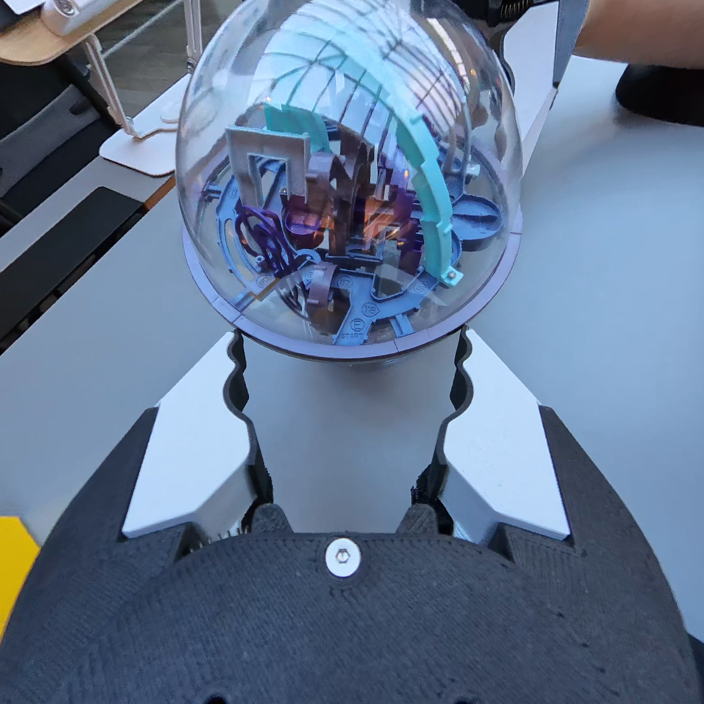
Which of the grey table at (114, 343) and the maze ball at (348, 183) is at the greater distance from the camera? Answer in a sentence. The grey table lies farther out.
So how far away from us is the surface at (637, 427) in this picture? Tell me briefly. Looks like 17 cm.
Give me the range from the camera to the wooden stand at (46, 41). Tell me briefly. About 24 cm.
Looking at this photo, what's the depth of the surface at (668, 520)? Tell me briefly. 15 cm from the camera.
